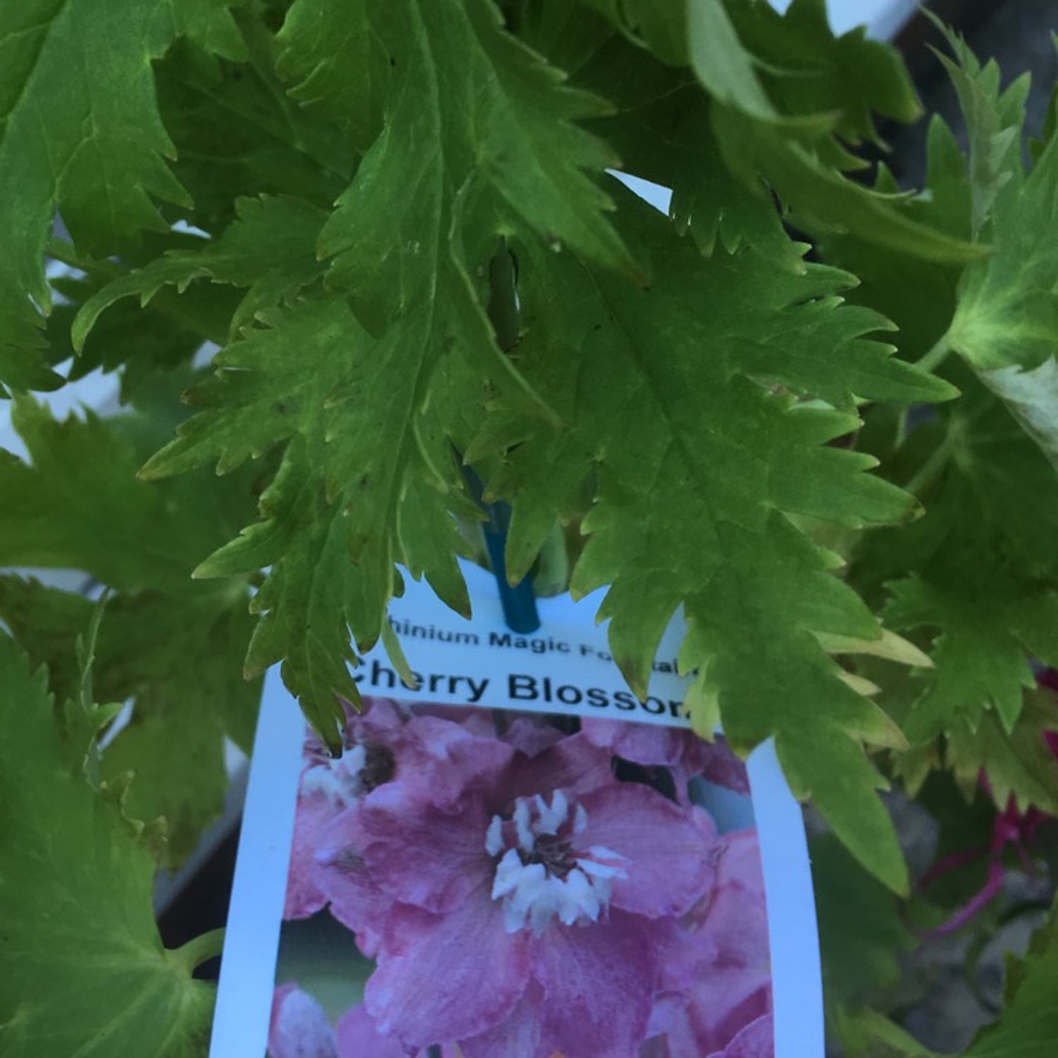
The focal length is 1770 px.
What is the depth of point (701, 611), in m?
0.169
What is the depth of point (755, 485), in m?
0.169
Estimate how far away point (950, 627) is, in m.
0.217
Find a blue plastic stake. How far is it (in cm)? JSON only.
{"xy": [497, 549], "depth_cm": 21.3}
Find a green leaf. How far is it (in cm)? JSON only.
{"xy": [711, 484], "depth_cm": 16.9}
